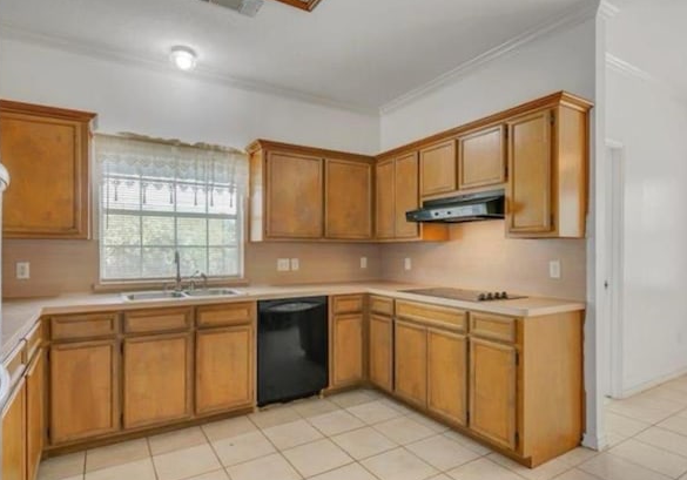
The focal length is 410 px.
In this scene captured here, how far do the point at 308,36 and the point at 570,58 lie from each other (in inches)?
69.3

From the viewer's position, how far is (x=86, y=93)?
3.02m

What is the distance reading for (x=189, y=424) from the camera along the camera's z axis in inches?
110

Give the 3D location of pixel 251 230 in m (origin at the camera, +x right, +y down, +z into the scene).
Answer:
(-0.82, -0.08, 3.64)

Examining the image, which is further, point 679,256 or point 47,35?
point 679,256

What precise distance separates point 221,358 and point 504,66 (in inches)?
119

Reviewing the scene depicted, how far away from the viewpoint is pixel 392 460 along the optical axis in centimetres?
238

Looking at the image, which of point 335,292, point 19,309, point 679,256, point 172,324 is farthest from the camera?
point 679,256

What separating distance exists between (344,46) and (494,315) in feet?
7.08

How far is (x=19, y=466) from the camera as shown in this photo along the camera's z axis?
66.4 inches

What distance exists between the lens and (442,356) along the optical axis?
111 inches

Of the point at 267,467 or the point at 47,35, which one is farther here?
the point at 47,35

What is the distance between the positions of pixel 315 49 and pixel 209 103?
3.51 feet

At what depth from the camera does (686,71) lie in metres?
3.51

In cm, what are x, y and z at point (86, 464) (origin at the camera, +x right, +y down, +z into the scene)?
(-148, 129, 230)

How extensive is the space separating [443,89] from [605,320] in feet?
7.79

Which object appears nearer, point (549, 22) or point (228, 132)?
point (549, 22)

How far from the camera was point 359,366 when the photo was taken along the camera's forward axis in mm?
3507

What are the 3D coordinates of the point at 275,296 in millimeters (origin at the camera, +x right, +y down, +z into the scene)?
(-521, 429, 3097)

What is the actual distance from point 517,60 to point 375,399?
2.83 metres

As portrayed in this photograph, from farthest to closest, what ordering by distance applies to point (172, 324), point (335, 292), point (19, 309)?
point (335, 292) → point (172, 324) → point (19, 309)

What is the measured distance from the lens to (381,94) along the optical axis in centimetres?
401

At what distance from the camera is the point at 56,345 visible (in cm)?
235
